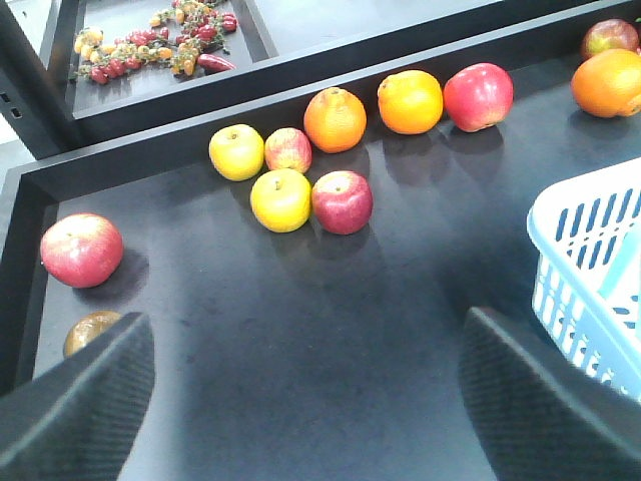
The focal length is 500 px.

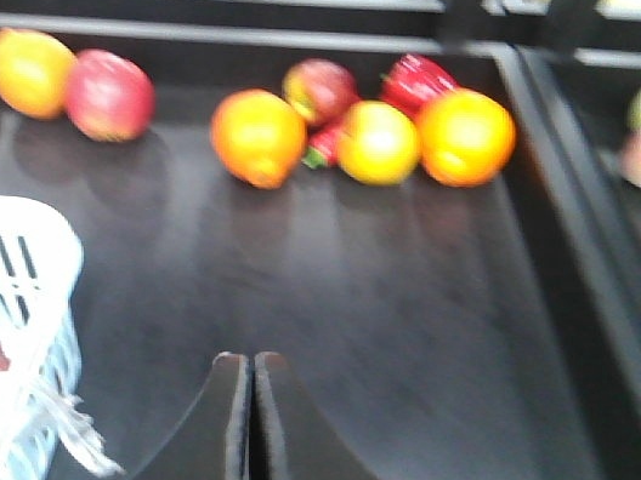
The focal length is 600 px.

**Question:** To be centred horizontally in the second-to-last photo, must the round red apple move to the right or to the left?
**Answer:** right

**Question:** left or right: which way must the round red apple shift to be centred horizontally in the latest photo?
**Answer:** right

